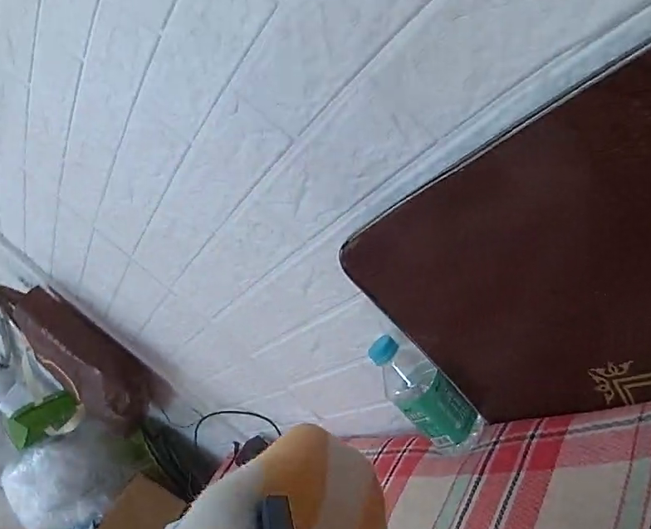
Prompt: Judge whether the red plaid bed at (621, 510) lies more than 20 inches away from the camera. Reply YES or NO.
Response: NO.

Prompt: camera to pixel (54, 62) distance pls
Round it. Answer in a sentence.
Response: The distance from the camera to pixel (54, 62) is 19 inches.

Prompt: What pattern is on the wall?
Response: A brick pattern

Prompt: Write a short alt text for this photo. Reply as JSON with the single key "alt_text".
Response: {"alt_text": "A tilted view of a plastic bottle leaning by a dark brown panel on plaid fabric, with a white brick-patterned wall behind and bags at the lower left."}

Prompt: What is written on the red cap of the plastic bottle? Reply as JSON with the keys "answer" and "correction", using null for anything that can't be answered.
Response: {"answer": null, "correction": "The bottle's cap is blue, not red, and no writing can be made out on it."}

